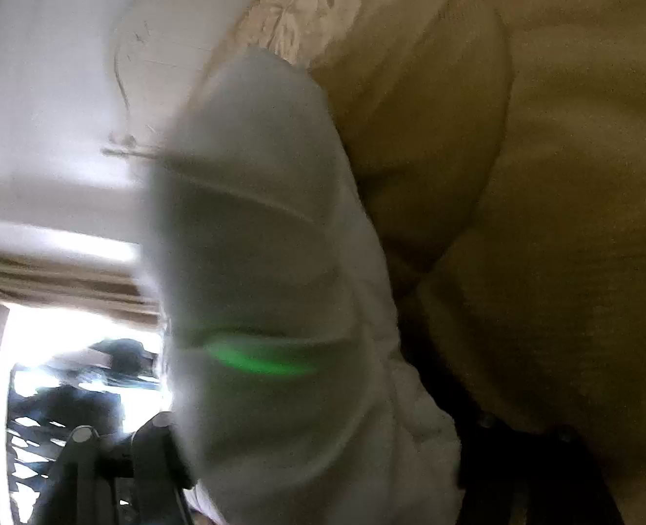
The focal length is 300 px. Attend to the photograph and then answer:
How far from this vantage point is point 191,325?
85mm

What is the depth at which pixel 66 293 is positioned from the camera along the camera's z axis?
124.4cm

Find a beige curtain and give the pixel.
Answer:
[60, 283]

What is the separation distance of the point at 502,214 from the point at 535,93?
48 mm

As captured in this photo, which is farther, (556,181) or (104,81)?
(104,81)

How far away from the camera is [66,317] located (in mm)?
1245

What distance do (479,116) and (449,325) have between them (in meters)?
0.080

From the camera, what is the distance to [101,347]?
122.0 centimetres

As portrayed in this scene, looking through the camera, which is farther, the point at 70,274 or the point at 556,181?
the point at 70,274

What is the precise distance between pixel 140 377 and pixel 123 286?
1.868 feet

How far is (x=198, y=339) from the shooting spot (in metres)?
0.085

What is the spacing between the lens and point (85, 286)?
1.344 meters

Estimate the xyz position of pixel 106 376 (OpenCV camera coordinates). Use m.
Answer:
(-1.091, 0.548, 1.140)

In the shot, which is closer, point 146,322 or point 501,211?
point 501,211

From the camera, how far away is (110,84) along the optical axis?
992 millimetres

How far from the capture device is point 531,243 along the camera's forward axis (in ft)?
0.250

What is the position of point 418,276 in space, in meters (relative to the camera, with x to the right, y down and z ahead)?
(0.041, 0.006, 0.123)
